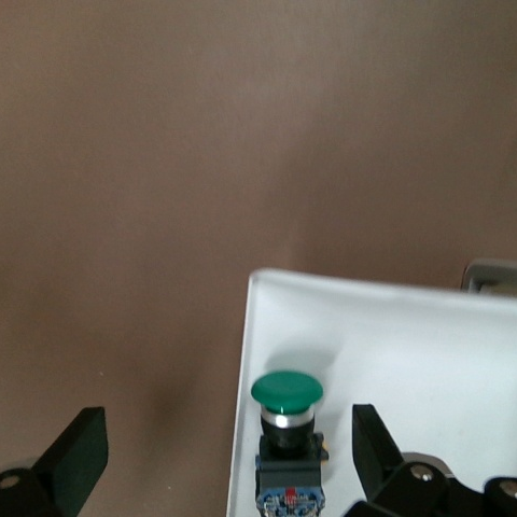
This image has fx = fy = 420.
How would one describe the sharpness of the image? Slightly soft and grainy
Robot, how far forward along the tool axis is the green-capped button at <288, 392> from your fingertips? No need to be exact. roughly 80 mm
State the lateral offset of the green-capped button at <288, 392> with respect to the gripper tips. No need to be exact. right: 30 mm
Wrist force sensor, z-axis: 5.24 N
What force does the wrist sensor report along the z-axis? The wrist sensor reports a force of 5.24 N along the z-axis.
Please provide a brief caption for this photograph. Green push button on a white tray
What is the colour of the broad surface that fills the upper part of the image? The broad surface is a plain brown.
